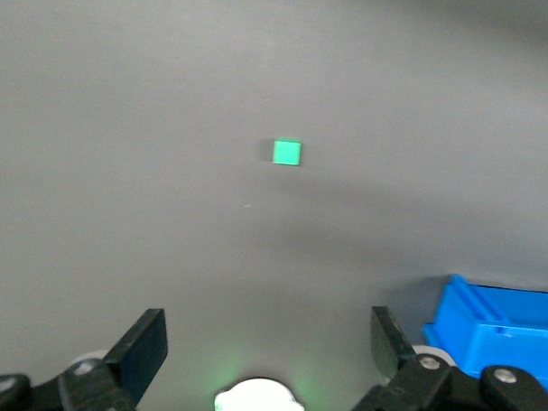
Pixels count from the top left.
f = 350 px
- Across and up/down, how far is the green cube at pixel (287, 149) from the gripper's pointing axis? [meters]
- 0.003 m right; 0.104 m up
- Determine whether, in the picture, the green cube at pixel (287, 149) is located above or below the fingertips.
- above
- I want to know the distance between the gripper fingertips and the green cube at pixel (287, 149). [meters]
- 0.406 m
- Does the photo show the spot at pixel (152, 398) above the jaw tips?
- no
